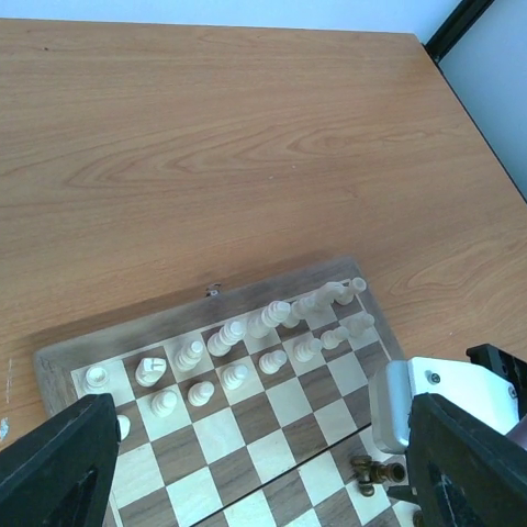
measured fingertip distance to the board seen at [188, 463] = 22.3 cm
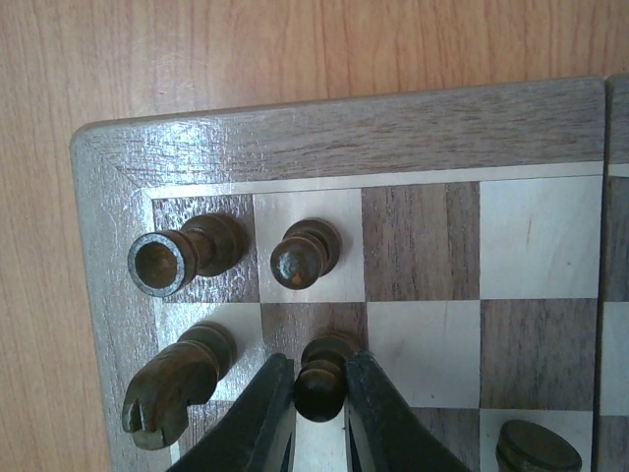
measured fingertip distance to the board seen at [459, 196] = 5.6 cm
